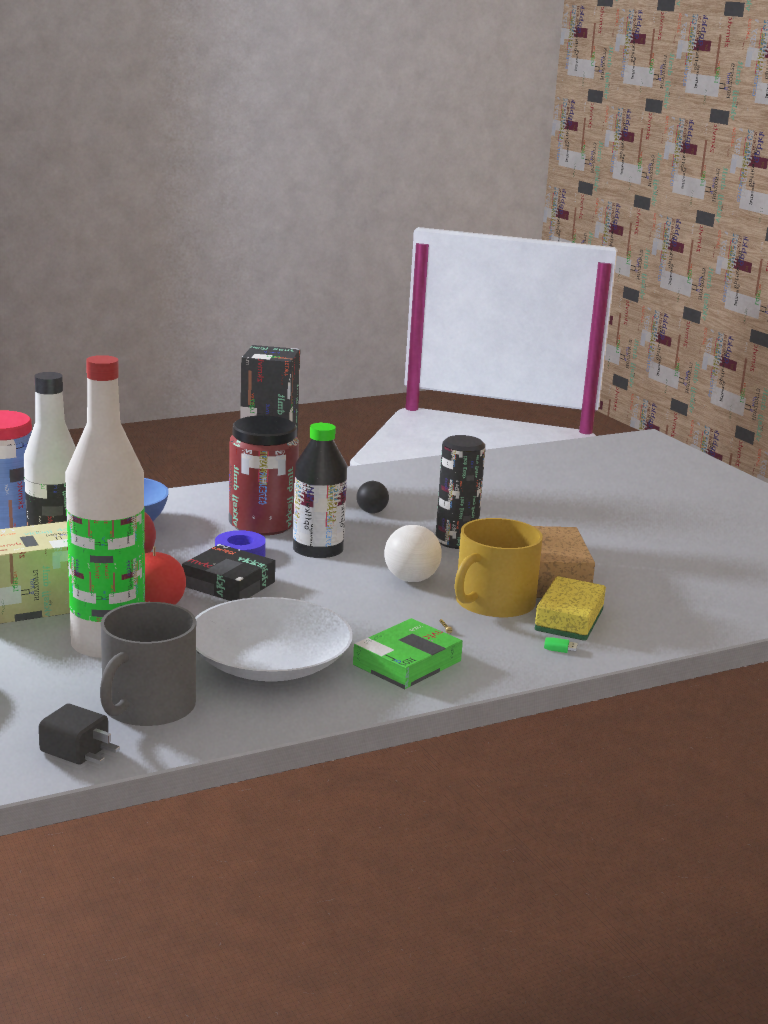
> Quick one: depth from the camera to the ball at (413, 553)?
Looks like 157 cm.
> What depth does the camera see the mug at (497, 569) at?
Its depth is about 151 cm.
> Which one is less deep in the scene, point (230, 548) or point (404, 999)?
Point (230, 548) sits closer.
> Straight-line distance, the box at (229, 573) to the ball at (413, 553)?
21 cm
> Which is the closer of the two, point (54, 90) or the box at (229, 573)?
The box at (229, 573) sits closer.
